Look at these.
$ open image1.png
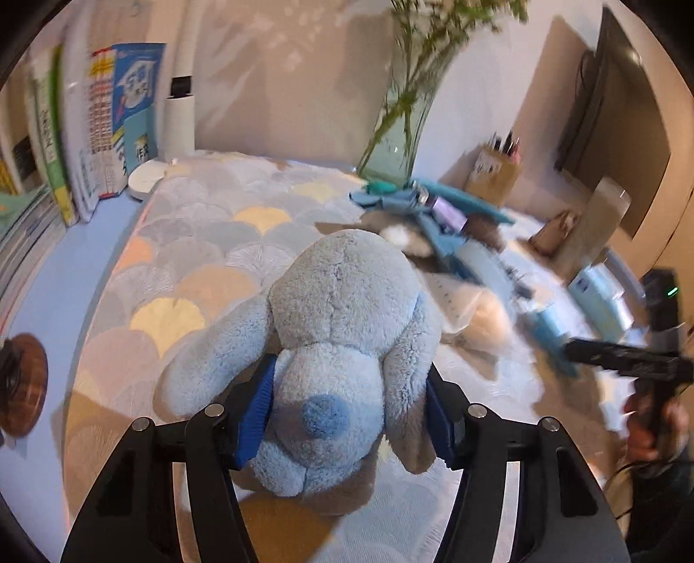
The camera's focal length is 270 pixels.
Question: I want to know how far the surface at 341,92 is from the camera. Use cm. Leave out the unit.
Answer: 33.7

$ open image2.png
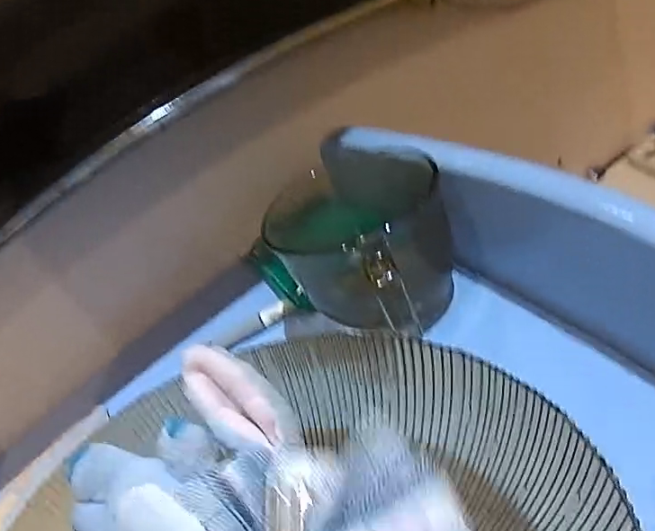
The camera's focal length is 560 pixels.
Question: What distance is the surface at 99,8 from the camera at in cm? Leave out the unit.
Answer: 27.3

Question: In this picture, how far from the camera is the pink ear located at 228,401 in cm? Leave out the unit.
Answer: 23.2

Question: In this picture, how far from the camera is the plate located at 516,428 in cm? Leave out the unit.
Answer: 18.7

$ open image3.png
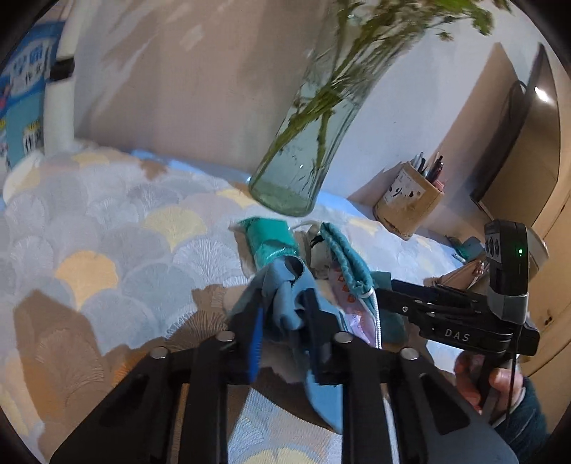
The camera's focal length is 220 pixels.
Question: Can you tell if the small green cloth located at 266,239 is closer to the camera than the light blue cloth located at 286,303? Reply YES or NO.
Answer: NO

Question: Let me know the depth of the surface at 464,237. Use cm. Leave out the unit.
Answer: 61.6

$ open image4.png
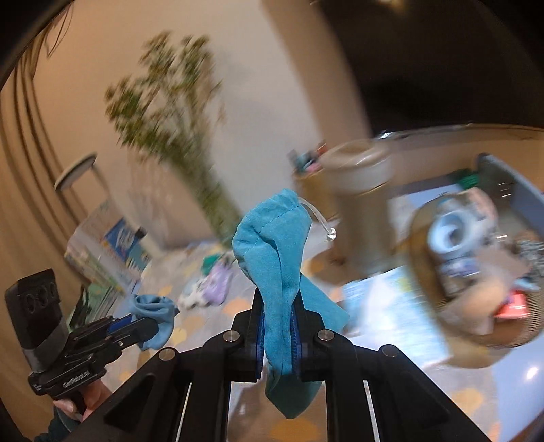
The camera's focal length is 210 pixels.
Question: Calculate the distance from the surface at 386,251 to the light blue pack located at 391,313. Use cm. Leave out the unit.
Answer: 7.7

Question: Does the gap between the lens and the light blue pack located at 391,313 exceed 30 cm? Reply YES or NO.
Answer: NO

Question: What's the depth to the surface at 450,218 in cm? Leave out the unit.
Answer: 23.3

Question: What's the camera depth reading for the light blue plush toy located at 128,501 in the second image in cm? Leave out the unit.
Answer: 21.0

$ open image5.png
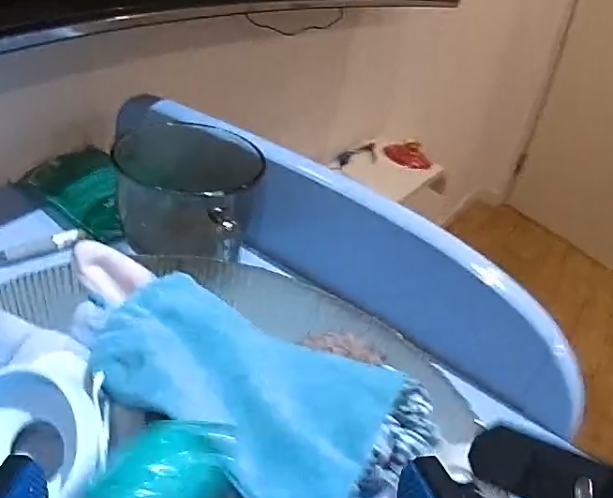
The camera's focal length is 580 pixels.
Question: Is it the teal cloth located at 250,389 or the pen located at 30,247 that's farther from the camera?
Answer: pen

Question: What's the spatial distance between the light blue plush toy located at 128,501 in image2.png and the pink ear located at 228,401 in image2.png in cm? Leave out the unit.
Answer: 6.3

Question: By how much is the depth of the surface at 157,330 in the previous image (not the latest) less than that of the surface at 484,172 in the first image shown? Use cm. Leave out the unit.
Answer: 29.1

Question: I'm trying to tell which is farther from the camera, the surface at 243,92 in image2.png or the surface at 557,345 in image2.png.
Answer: surface at 243,92 in image2.png

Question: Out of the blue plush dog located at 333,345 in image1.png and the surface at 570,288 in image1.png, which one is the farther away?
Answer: surface at 570,288 in image1.png

